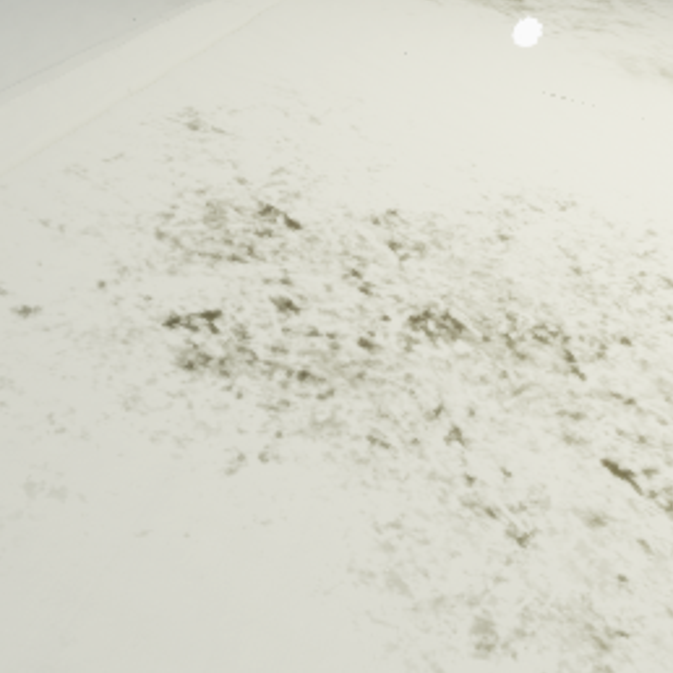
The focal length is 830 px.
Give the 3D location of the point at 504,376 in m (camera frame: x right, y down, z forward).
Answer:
(0.54, 0.14, 2.79)

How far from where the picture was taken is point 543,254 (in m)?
3.59

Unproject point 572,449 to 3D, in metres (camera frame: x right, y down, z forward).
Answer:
(0.70, 0.35, 2.56)

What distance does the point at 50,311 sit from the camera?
2557 mm

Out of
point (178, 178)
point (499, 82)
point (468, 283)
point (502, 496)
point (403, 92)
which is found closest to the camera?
point (502, 496)

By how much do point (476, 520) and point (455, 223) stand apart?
67.3 inches

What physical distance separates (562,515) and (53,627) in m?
1.37

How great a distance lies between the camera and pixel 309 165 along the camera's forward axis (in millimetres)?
3833

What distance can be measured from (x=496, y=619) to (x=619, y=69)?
5223mm

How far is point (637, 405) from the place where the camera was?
9.24 ft

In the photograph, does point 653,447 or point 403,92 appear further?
point 403,92

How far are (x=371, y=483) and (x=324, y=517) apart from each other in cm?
20

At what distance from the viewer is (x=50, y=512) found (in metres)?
1.93

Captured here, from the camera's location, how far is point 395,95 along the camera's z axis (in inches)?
190

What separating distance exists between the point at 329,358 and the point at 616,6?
6652mm

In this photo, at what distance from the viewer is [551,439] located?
8.48 feet

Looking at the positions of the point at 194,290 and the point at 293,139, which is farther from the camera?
the point at 293,139

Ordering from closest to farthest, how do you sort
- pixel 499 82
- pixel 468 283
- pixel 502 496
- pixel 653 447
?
pixel 502 496
pixel 653 447
pixel 468 283
pixel 499 82

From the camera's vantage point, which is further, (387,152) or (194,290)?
(387,152)

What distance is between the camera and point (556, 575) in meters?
2.14

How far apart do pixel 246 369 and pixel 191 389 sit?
0.20m

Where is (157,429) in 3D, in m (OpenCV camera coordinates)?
(-0.50, 0.26, 2.25)

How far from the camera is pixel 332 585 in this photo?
1.95 metres
